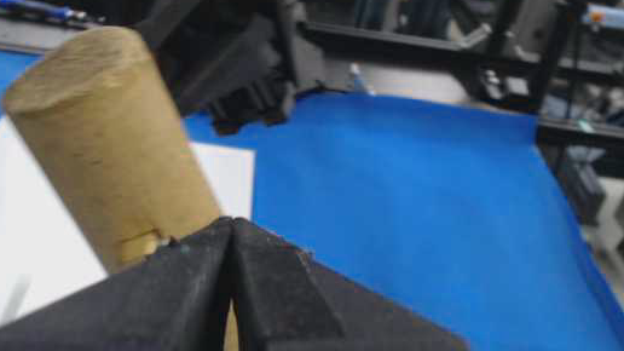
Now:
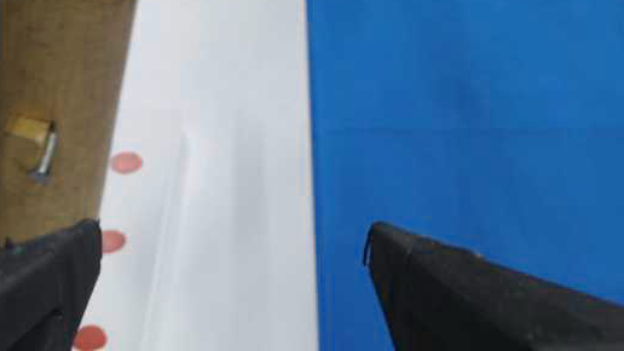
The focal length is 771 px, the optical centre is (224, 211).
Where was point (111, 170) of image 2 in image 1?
hidden
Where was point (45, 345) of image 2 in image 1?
on the gripper
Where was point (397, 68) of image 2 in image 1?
[329, 260]
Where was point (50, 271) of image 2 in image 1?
on the gripper
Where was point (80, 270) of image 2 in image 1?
on the gripper
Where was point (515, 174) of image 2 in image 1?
out of view
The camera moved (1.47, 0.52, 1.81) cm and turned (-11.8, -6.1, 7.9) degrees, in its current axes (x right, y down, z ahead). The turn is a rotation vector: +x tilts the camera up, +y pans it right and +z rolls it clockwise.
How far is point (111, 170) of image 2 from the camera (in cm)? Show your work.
Match in image 1: hidden, so can't triangulate
Depth ≈ 45.8 cm
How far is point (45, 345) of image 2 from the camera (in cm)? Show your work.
Match in image 1: it moves with the camera, so can't triangulate
Depth ≈ 13.9 cm
